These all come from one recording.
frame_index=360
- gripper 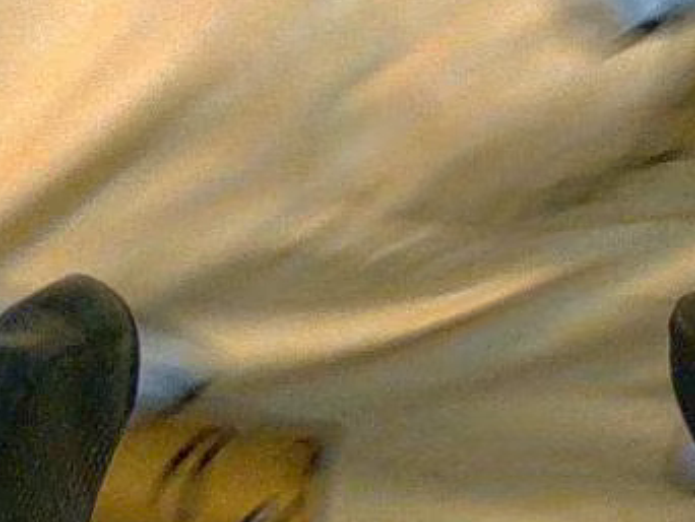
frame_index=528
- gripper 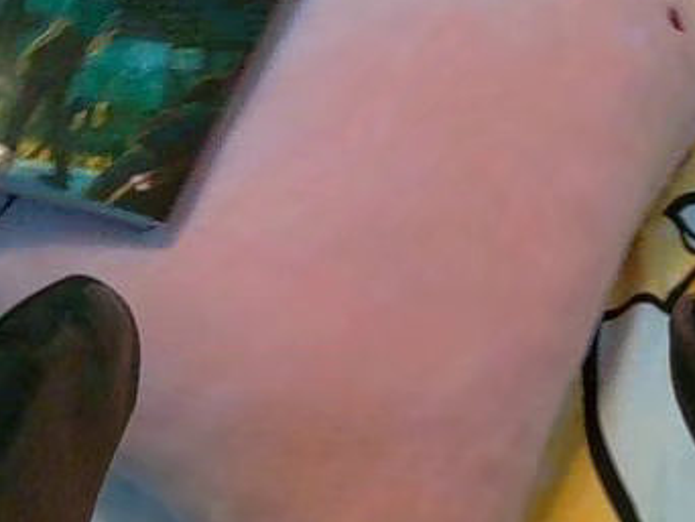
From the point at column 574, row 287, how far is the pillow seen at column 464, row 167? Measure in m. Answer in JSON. {"answer_m": 0.045}
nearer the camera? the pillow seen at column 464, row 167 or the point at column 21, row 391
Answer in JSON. {"answer": "point at column 21, row 391"}
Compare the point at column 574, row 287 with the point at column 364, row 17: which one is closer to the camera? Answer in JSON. {"answer": "point at column 574, row 287"}
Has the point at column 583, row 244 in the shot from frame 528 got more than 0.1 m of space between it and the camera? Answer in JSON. {"answer": true}
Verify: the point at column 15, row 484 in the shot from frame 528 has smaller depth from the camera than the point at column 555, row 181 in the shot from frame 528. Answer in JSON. {"answer": true}
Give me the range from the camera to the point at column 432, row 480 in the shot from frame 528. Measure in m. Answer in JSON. {"answer_m": 0.196}
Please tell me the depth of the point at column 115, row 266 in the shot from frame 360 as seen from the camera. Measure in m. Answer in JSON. {"answer_m": 0.333}
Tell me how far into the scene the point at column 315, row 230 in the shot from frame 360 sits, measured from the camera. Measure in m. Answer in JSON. {"answer_m": 0.340}
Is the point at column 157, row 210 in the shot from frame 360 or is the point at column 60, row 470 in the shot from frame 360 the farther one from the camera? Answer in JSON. {"answer": "point at column 157, row 210 in the shot from frame 360"}
